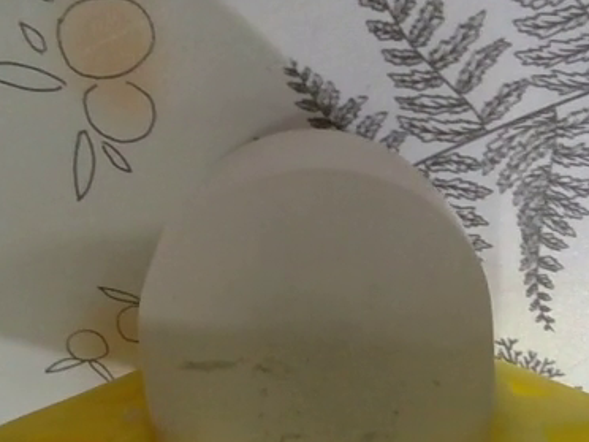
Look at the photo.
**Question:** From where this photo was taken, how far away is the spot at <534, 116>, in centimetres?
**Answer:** about 8.5 cm

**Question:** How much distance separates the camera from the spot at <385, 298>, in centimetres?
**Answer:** about 6.5 cm

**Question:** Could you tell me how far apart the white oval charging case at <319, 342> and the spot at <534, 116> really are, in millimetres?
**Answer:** about 46 mm

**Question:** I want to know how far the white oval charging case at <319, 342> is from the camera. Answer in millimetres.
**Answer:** about 66 mm

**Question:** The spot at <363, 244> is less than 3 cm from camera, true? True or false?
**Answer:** false

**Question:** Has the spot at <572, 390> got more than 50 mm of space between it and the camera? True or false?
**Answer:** true

